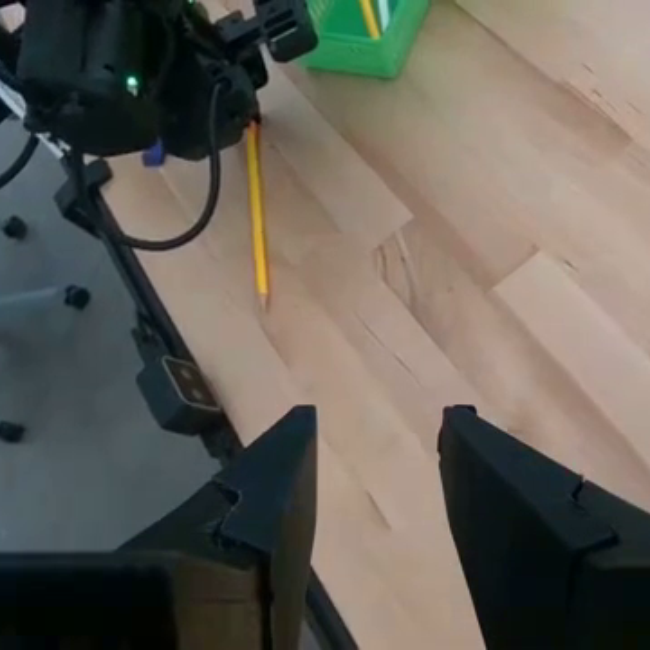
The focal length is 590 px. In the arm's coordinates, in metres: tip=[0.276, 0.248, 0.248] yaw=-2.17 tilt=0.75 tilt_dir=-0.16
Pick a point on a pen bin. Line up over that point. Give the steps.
Pen bin: pixel (356, 55)
Where the gripper would land: (514, 488)
Gap right in the picture ≈ -0.083 m
Gap up in the picture ≈ 0.315 m
Picture right, in the arm's axes = (cos(yaw), sin(yaw)) = (cos(-2.17), sin(-2.17)) = (-0.564, -0.826)
Picture up, in the arm's axes = (-sin(yaw), cos(yaw)) = (0.826, -0.564)
Move = gap right × picture right + gap up × picture up = -0.083 × (-0.564, -0.826) + 0.315 × (0.826, -0.564) = (0.307, -0.109) m
Target = tip + move = (0.276, 0.248) + (0.307, -0.109) = (0.583, 0.139) m
Length of the move = √(0.307² + (-0.109)²) = 0.326 m
Lined up to begin with (within 0.02 m)? 0.326 ≥ 0.02, so no
